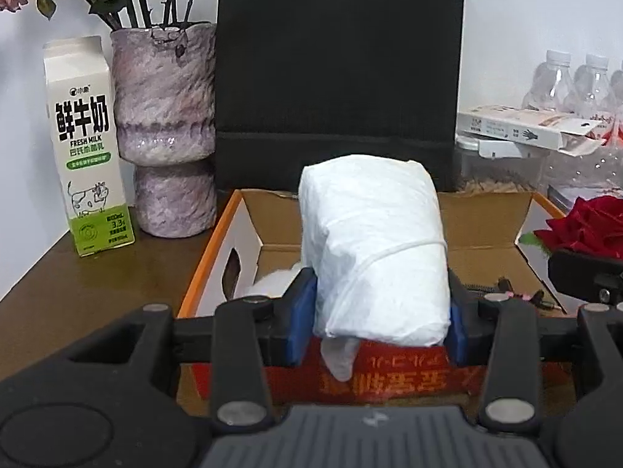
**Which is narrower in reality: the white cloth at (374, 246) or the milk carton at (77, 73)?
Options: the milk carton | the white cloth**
the white cloth

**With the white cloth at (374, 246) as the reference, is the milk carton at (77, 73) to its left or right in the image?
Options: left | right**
left

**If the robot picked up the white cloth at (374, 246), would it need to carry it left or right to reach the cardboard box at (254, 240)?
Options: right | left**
left

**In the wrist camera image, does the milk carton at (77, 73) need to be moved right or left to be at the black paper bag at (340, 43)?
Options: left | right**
right

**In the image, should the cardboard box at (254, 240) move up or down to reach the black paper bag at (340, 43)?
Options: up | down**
up

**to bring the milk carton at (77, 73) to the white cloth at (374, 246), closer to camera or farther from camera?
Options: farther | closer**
closer

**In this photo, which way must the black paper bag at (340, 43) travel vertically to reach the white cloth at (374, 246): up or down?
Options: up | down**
down

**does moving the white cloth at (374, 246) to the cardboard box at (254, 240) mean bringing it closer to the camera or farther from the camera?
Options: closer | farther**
farther

